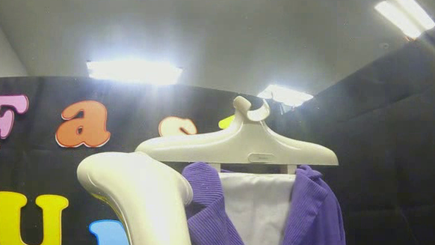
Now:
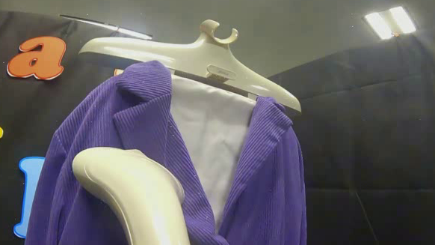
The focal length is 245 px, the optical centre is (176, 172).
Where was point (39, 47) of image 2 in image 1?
[81, 113]
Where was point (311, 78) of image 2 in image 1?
[345, 100]
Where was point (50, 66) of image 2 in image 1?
[97, 132]
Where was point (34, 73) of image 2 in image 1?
[84, 142]
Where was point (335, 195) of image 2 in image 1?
[383, 217]
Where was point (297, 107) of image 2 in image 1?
[333, 161]
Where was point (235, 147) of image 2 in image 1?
[280, 224]
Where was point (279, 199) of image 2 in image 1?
out of view
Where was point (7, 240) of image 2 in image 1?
out of view
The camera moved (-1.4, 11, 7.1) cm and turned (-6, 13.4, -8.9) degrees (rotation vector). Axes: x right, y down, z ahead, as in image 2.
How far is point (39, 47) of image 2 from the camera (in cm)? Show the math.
Same point in image 1: (81, 113)
Lens distortion: too large to triangulate
Estimated depth ≈ 71.7 cm
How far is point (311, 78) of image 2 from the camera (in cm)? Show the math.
Same point in image 1: (345, 100)
Lens distortion: too large to triangulate
Estimated depth ≈ 83.0 cm
